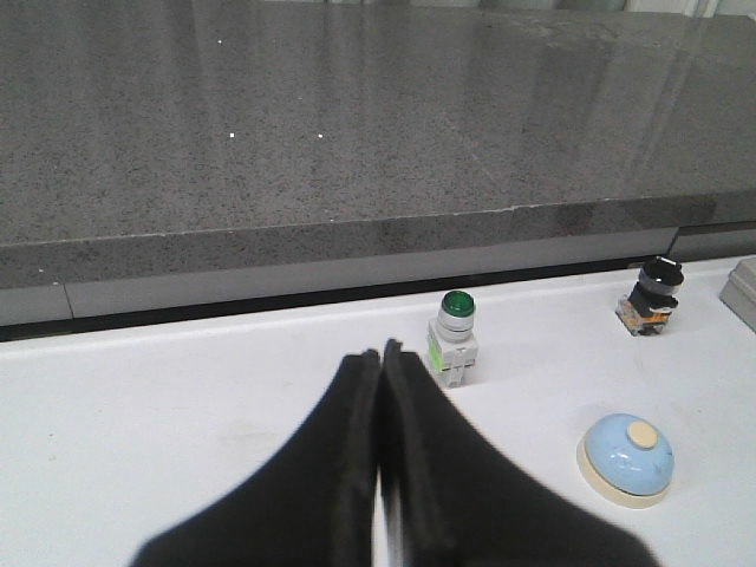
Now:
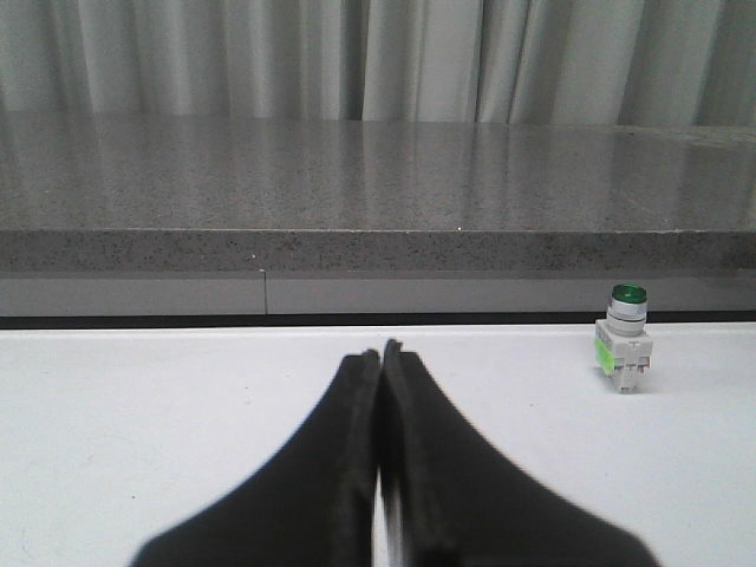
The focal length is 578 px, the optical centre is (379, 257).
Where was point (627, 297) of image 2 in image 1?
[457, 310]
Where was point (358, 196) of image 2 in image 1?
[175, 162]
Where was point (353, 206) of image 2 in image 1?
[167, 182]
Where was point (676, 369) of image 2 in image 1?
[502, 347]
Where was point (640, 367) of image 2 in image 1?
[467, 366]
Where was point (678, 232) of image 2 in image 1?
[513, 208]
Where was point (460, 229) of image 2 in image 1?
[290, 222]
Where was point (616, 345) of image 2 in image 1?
[444, 353]
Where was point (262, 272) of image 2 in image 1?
[56, 284]
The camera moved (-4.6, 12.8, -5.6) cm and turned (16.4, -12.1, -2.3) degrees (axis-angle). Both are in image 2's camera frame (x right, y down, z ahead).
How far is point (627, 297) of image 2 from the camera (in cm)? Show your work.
Match in image 1: (457, 310)
Lens distortion: small
Without the rotation = (457, 310) rotated by (-16.4, 12.1, 2.3) degrees = (593, 501)
Shift in y = 501 − 297 = 204 px
Pixels from centre = 501 − 257 = 244 px
Depth = (focal length × move down − pixels from centre × move ahead) ÷ shift = (578 × 12.8 − 244 × (-5.6)) ÷ 204 = (7398.4 − (-1366.4)) ÷ 204 = 8764.8 ÷ 204 = 43.0 cm
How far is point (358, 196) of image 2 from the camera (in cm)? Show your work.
Match in image 1: (175, 162)
Lens distortion: small
Without the rotation = (175, 162) rotated by (-16.4, 12.1, 2.3) degrees = (307, 324)
Shift in y = 324 − 196 = 128 px
Pixels from centre = 324 − 257 = 67 px
Depth = (focal length × move down − pixels from centre × move ahead) ÷ shift = (578 × 12.8 − 67 × (-5.6)) ÷ 128 = (7398.4 − (-375.2)) ÷ 128 = 7773.6 ÷ 128 = 60.7 cm
